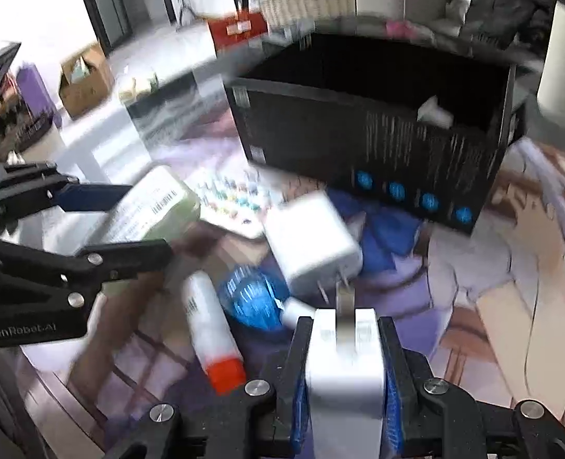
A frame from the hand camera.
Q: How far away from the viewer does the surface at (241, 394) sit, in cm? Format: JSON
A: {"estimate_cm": 7.5}
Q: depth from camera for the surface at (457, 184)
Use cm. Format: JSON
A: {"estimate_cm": 15.2}
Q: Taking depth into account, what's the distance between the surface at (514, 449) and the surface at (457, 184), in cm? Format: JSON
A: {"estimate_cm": 13.8}
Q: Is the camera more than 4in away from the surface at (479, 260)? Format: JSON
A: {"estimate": true}
